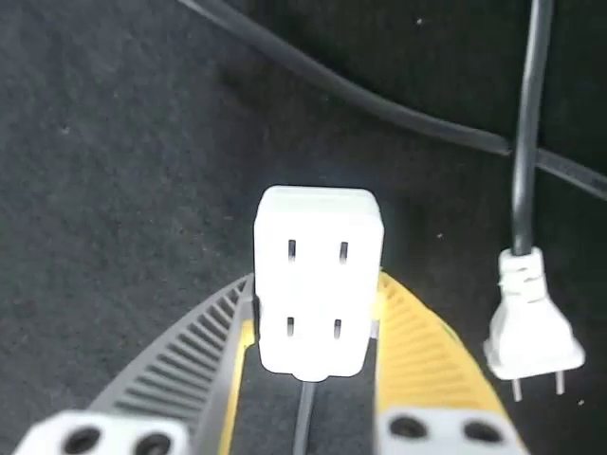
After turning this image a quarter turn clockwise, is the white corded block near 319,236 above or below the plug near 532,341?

Above.

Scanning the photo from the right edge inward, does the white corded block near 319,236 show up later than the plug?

Yes.

